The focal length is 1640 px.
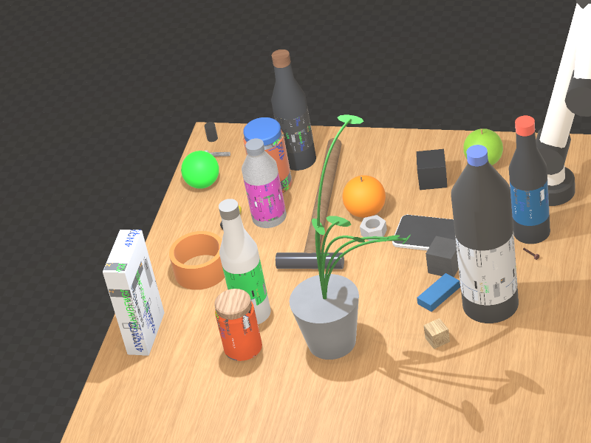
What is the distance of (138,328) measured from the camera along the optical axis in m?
2.566

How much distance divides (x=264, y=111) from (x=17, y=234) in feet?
2.337

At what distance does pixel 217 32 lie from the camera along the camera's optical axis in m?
4.536

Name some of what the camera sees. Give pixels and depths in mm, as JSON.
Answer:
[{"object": "ball", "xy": [199, 169], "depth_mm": 2851}, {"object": "block", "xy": [436, 333], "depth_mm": 2513}]

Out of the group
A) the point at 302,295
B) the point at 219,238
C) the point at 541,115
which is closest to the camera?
the point at 302,295

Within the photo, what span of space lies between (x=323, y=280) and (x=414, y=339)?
0.185 m

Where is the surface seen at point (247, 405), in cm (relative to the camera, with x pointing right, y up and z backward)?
(-7.2, -28.0, -249.5)

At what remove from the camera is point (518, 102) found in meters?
4.115

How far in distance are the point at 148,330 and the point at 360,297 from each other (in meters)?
0.343

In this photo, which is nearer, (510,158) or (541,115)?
(510,158)

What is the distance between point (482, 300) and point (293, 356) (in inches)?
12.01

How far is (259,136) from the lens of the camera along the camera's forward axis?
2773mm

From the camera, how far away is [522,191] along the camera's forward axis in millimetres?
2601

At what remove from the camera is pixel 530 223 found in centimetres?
264.2

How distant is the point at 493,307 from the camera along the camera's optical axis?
99.55 inches

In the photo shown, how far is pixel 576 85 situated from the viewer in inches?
97.16

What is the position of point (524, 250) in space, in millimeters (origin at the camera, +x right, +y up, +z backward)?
(371, -47, -2657)

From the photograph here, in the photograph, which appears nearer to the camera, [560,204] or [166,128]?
[560,204]
